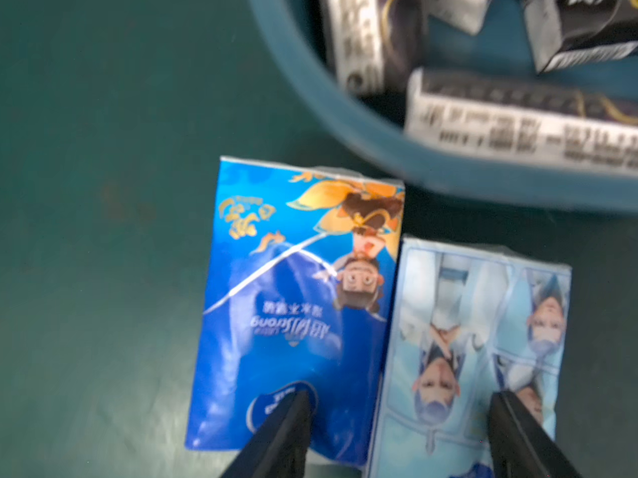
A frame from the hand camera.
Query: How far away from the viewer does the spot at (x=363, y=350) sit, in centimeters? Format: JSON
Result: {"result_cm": 8.7}
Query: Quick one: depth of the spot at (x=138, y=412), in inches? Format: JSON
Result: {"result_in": 5.2}
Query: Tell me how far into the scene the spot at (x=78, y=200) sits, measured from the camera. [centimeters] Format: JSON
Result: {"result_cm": 14.2}
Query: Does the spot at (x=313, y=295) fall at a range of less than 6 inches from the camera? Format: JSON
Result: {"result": true}
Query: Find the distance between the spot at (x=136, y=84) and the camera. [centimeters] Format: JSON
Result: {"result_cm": 14.2}
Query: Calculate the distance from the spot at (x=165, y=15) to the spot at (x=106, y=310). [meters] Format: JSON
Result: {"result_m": 0.106}
